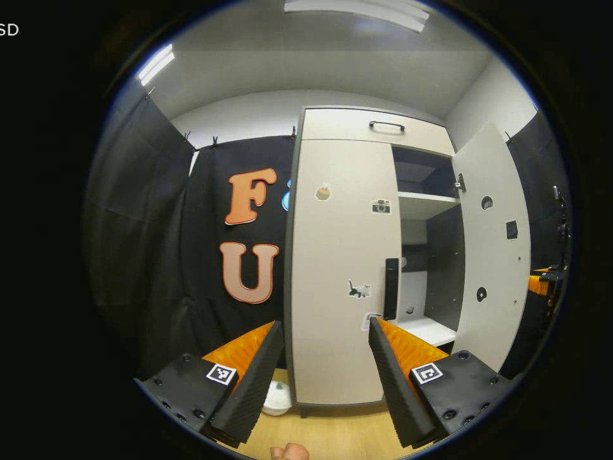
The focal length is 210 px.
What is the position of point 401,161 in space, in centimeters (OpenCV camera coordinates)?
(32.1, -26.9, 60.4)

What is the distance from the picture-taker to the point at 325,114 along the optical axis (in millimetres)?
557

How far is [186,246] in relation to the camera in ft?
3.75

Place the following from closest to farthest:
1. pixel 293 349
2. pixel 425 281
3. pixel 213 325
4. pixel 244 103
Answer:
pixel 293 349
pixel 425 281
pixel 213 325
pixel 244 103

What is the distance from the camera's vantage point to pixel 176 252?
1114 mm

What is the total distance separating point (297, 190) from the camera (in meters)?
0.51

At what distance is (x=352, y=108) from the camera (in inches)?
21.67

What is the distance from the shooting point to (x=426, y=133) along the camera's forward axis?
51.7cm

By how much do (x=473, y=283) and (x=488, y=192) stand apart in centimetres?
29.3

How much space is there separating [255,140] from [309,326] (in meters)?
1.33

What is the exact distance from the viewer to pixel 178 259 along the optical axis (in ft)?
3.68

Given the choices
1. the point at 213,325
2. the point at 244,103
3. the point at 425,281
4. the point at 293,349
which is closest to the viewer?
the point at 293,349

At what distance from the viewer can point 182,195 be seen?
4.042 feet

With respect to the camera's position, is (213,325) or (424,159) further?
(213,325)

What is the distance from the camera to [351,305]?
448mm

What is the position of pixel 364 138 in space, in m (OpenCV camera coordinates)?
(0.163, -0.302, 0.521)

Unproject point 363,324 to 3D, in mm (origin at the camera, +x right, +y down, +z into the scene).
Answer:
(135, 264, 438)

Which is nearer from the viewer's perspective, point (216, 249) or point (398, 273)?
point (398, 273)

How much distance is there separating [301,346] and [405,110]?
104.72 inches

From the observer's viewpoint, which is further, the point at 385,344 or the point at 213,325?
the point at 213,325

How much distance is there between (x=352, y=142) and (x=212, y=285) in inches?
44.80

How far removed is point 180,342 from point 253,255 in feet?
2.72

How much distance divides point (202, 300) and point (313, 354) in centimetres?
96.7
